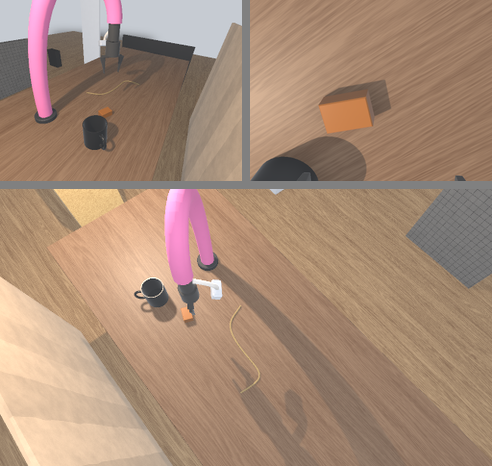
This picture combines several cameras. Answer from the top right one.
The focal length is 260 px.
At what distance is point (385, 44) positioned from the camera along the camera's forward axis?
0.943 ft

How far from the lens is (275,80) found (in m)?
0.313

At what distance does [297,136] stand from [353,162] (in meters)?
0.082

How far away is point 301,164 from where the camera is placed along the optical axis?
1.136 feet

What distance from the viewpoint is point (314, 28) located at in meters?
0.288

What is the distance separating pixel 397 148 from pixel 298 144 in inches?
5.17

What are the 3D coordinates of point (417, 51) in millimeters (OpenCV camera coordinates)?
(52, -43, 288)

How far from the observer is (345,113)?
0.954ft

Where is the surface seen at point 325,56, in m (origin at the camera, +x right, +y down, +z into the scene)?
(-0.052, -0.039, 0.298)

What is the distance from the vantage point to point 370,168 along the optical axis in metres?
0.348

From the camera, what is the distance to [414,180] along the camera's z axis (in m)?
0.349

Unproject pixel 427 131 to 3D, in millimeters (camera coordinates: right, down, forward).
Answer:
(71, 51, 321)

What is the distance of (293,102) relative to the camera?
322 millimetres

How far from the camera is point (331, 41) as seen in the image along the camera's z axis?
0.955 ft
